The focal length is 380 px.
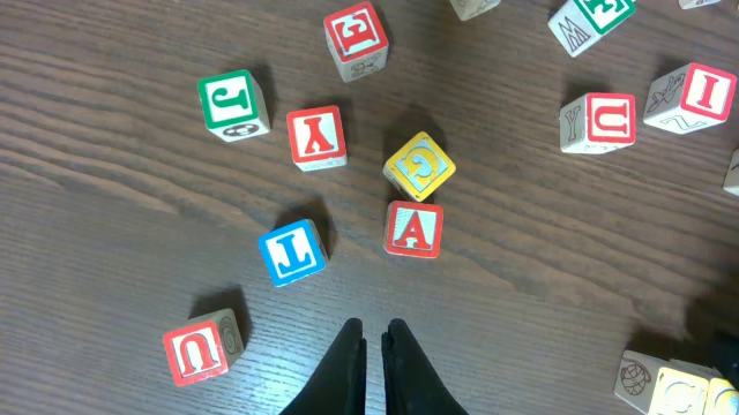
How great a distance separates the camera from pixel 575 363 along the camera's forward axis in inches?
9.51

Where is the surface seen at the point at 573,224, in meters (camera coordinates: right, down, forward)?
(0.132, 0.011, 0.246)

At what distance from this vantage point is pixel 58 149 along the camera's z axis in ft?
0.780

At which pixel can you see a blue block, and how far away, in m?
(290,250), 0.209 m

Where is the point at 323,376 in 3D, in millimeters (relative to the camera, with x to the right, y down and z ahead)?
(-8, 29, 65)

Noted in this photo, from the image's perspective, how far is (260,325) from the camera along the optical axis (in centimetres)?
23.6

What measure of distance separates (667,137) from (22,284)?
430 millimetres

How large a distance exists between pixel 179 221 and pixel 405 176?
146 millimetres

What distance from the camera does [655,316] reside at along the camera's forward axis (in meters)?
0.245

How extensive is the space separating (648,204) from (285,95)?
251 mm

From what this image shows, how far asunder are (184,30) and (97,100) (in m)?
0.072

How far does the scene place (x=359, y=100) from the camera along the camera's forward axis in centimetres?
24.5

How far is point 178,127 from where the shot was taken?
0.241 m

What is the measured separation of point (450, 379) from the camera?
239 millimetres

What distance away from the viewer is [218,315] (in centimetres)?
22.0
